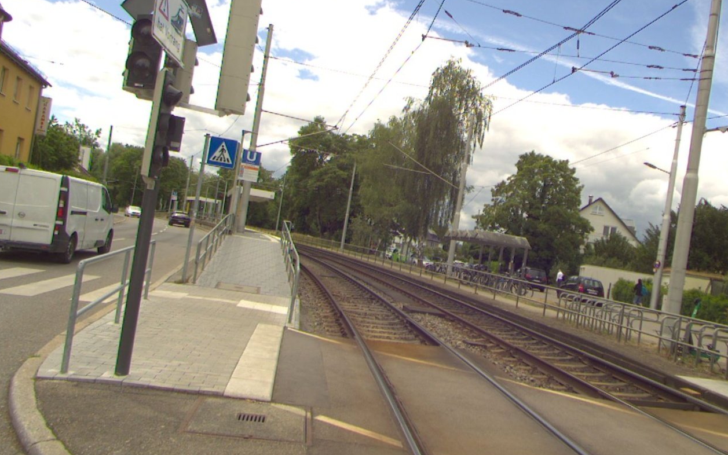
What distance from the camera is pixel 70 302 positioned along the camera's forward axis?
904 centimetres

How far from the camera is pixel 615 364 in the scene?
32.6 feet

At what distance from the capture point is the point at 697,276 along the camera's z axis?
39285 mm

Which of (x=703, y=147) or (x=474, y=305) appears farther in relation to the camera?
(x=474, y=305)

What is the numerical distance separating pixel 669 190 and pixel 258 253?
2317 cm

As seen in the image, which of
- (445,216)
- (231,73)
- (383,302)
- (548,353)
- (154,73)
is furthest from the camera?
(445,216)

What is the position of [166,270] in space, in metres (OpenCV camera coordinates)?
(-4.98, 1.06, 15.31)

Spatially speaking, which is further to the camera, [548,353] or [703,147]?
[703,147]

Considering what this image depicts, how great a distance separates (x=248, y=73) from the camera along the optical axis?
5215mm

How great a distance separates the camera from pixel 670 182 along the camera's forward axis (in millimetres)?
29962

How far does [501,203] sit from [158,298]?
171ft

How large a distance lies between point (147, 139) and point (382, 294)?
14.2 m

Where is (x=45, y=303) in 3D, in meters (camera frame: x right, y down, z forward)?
(-4.50, 1.05, 8.75)

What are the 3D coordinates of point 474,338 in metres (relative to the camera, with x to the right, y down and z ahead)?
(2.46, 2.39, 12.49)

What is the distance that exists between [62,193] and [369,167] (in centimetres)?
4191

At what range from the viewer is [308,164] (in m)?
71.8

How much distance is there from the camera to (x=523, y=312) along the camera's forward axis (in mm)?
17009

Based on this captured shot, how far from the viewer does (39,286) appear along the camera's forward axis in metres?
10.2

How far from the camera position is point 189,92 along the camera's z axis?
17.7ft

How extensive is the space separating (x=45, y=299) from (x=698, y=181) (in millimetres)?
12882

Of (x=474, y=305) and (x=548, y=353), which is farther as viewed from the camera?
(x=474, y=305)

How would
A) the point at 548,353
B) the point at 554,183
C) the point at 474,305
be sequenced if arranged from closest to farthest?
1. the point at 548,353
2. the point at 474,305
3. the point at 554,183

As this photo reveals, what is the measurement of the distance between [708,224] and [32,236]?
4380cm
